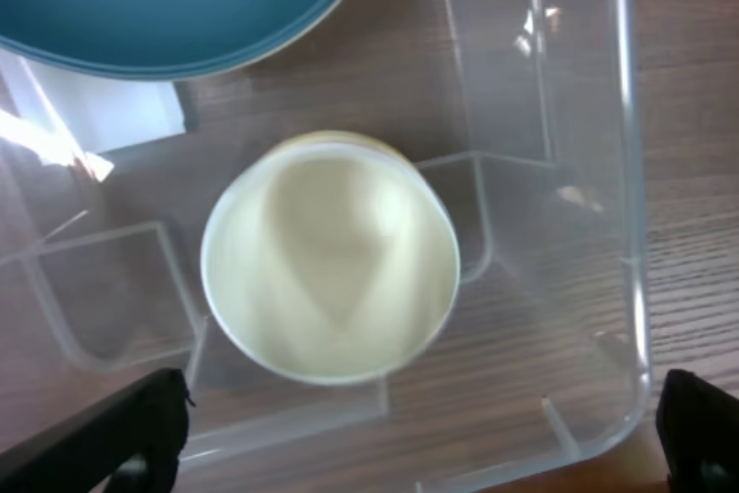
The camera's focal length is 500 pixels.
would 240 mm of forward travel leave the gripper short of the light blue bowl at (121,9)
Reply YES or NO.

NO.

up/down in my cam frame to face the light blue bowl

Up.

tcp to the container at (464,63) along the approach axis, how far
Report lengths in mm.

200 mm.

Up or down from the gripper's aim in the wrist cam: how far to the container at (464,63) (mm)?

Up by 31 mm.

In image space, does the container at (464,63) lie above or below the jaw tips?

Above.

